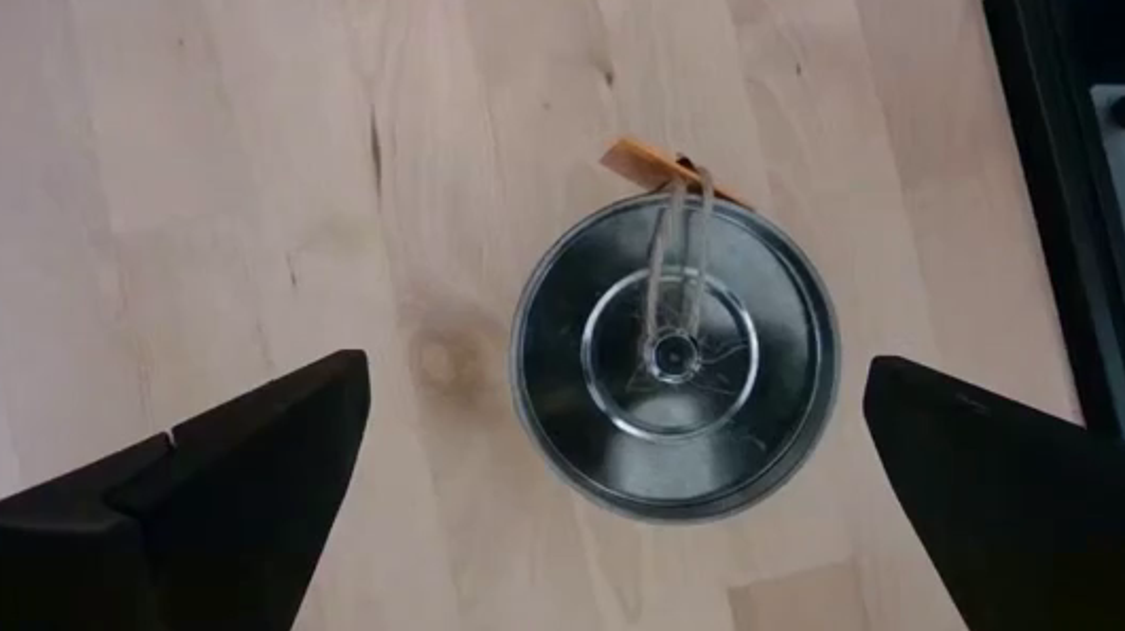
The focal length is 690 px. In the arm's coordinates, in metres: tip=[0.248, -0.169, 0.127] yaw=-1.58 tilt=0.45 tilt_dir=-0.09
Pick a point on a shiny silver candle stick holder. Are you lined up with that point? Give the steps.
Shiny silver candle stick holder: at (672, 352)
Spot straight below the gripper: (587, 367)
Error right in the image ≈ 0.019 m
Error up in the image ≈ 0.004 m
Image right, in the arm's axes = (cos(yaw), sin(yaw)) = (cos(-1.58), sin(-1.58)) = (-0.009, -1.000)
Image up, in the arm's axes = (-sin(yaw), cos(yaw)) = (1.000, -0.009)
Move = error right · image right + error up · image up = 0.019 · (-0.009, -1.000) + 0.004 · (1.000, -0.009) = (0.004, -0.019) m
Goal = tip + move = (0.248, -0.169) + (0.004, -0.019) = (0.252, -0.188) m
Distance to move = √(0.004² + (-0.019)²) = 0.019 m
Lined up (within 0.02 m)? 0.019 < 0.02, so yes
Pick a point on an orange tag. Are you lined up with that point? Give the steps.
Orange tag: at (640, 161)
Spot straight below the gripper: (587, 367)
Error right in the image ≈ 0.014 m
Error up in the image ≈ 0.050 m
Image right, in the arm's axes = (cos(yaw), sin(yaw)) = (cos(-1.58), sin(-1.58)) = (-0.009, -1.000)
Image up, in the arm's axes = (-sin(yaw), cos(yaw)) = (1.000, -0.009)
Move = error right · image right + error up · image up = 0.014 · (-0.009, -1.000) + 0.050 · (1.000, -0.009) = (0.050, -0.014) m
Goal = tip + move = (0.248, -0.169) + (0.050, -0.014) = (0.298, -0.183) m
Distance to move = √(0.050² + (-0.014)²) = 0.052 m
Lined up (within 0.02 m)? 0.052 ≥ 0.02, so no
